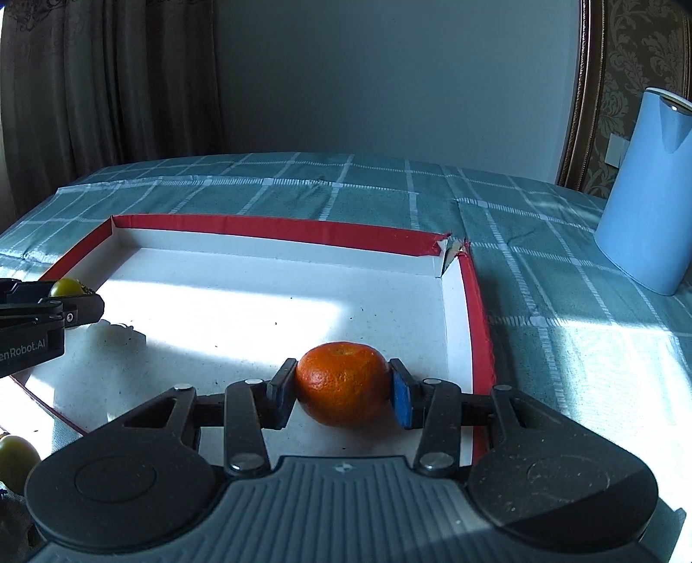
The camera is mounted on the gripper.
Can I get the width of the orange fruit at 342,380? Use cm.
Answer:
Around 3.7 centimeters.
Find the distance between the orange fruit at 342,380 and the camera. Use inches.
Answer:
Around 4.5 inches.
